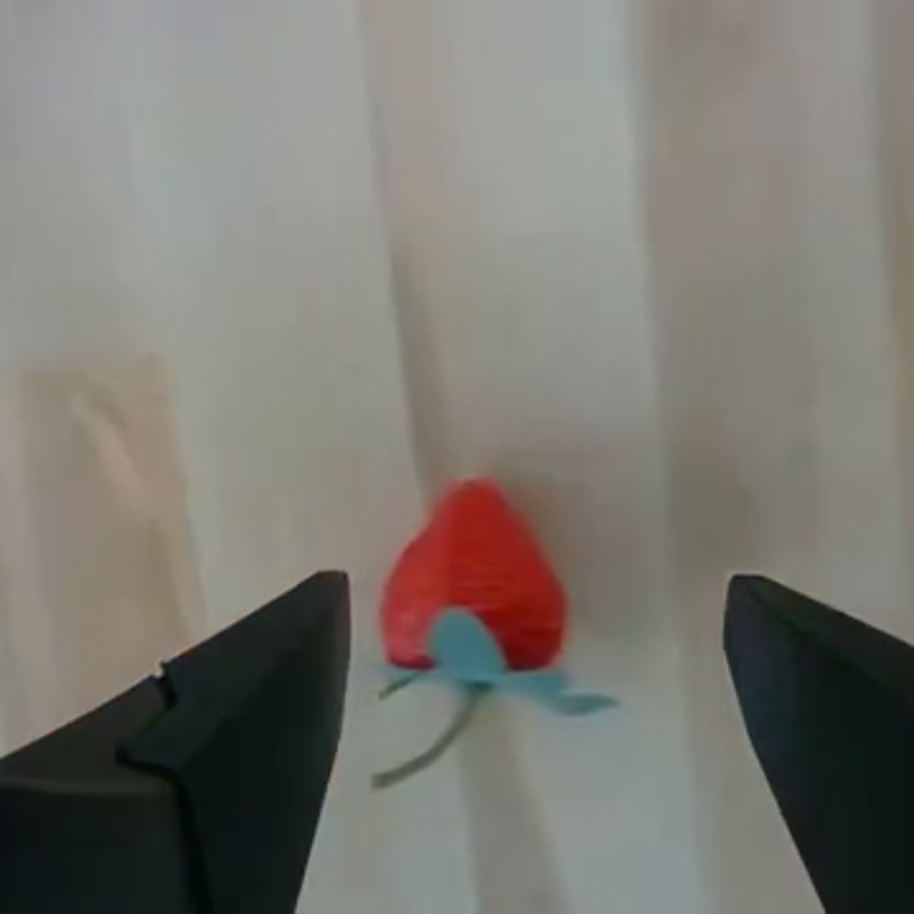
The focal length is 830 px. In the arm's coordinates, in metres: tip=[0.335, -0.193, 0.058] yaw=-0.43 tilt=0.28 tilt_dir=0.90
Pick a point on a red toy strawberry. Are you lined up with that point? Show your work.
Red toy strawberry: pixel (473, 572)
Where the gripper would land: (515, 564)
Error right in the picture ≈ -0.007 m
Error up in the picture ≈ -0.001 m
Picture right, in the arm's axes = (cos(yaw), sin(yaw)) = (cos(-0.43), sin(-0.43)) = (0.909, -0.417)
Picture up, in the arm's axes = (-sin(yaw), cos(yaw)) = (0.417, 0.909)
Move = error right × picture right + error up × picture up = -0.007 × (0.909, -0.417) + (-0.001) × (0.417, 0.909) = (-0.007, 0.002) m
Goal = tip + move = (0.335, -0.193) + (-0.007, 0.002) = (0.328, -0.191) m
Length of the move = √((-0.007)² + 0.002²) = 0.007 m
Lined up (within 0.02 m)? 0.007 < 0.02, so yes
